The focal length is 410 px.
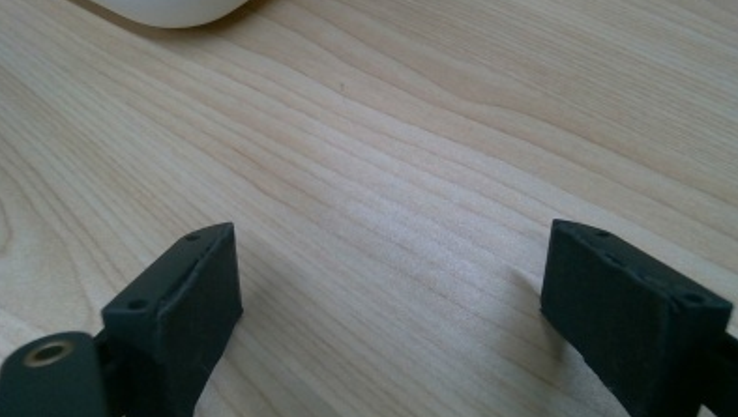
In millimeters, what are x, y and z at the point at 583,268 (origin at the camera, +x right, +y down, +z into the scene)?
(40, 11, 77)

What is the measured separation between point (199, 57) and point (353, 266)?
0.332ft

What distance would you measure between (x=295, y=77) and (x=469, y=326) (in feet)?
0.334

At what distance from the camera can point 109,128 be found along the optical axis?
5.20 inches

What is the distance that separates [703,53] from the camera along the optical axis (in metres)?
0.155

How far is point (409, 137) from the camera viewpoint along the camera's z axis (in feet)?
0.437

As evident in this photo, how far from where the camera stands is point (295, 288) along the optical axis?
107 mm

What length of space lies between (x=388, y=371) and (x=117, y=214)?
89mm

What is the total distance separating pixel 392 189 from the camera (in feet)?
0.403

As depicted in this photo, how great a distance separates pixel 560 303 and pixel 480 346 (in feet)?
0.083

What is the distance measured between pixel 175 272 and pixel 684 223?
0.135 m

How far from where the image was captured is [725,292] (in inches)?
4.31

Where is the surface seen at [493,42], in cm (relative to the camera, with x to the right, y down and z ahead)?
(4.7, -6.3, 15.6)

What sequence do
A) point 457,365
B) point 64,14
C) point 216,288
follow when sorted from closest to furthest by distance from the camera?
1. point 216,288
2. point 457,365
3. point 64,14

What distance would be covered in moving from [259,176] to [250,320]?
4.4cm

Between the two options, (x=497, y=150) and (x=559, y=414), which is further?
(x=497, y=150)

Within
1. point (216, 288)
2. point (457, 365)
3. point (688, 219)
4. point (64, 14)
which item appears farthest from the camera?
point (64, 14)

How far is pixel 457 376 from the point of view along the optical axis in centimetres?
9.7

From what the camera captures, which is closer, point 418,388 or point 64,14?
point 418,388

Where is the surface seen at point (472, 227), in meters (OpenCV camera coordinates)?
(0.030, 0.005, 0.117)

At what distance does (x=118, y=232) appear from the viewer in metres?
0.113

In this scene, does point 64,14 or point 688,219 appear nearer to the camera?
point 688,219

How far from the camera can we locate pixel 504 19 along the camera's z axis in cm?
16.3
